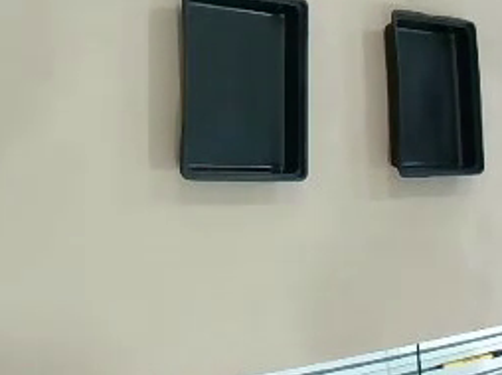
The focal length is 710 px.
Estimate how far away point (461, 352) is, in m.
1.047
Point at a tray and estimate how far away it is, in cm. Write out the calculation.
Location: (433, 56)
Edges: (431, 17), (437, 175)
Size in the image = √((437 - 431)² + (175 - 17)²) = 158 px
Real size ≈ 18.9 cm
Distance = focal length · real size / size in the image = 710 · 18.9 / 158 = 84.9 cm
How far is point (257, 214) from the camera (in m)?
0.724
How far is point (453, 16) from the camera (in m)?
0.809
